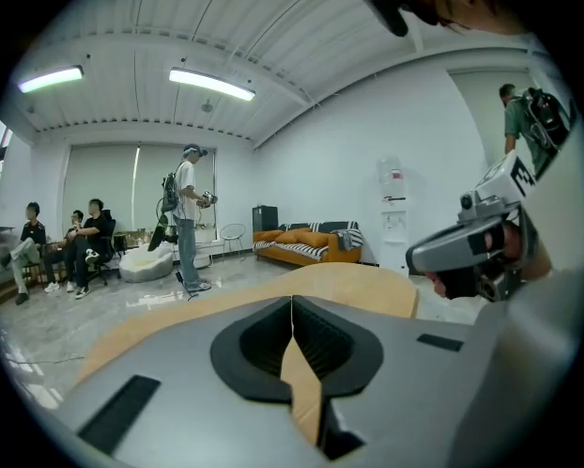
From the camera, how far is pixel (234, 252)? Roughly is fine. It's about 3.07m away.
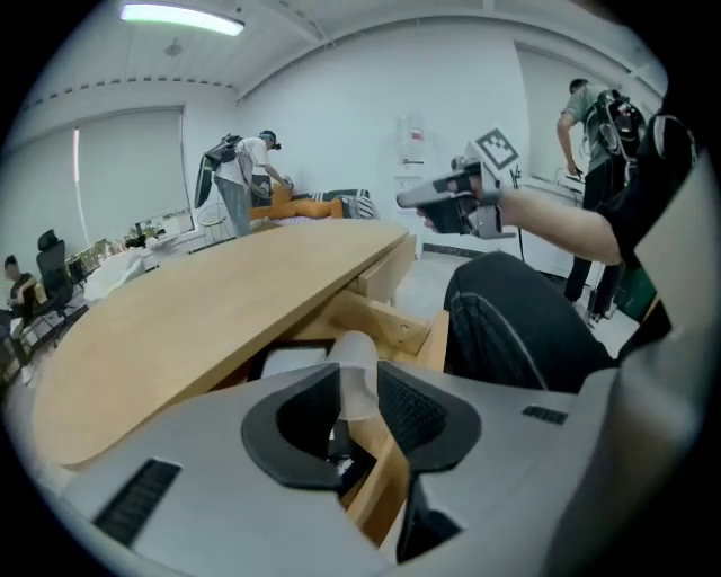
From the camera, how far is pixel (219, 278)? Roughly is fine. It's about 0.22m away.
